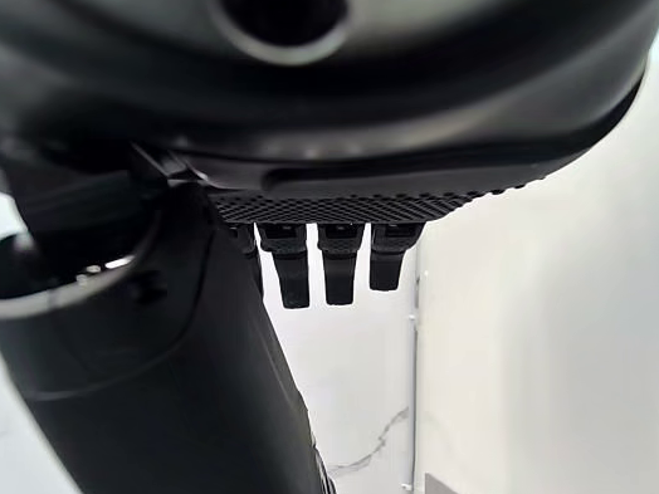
Work out how far the spot at column 382, row 179 is from the camera's viewpoint. Answer in cm.

6.7 cm

Work out how far the spot at column 140, row 376 is from the camera's viewpoint. Answer in cm.

5.2 cm

Work out how far the spot at column 5, row 39 is from the camera's viewpoint. Answer in cm.

4.2 cm

Work out how far the spot at column 418, row 332 is from the camera's viewpoint. Answer in cm.

51.6 cm

Work out how far the spot at column 634, row 126 is from the camera's viewpoint. Answer in cm.

20.7 cm

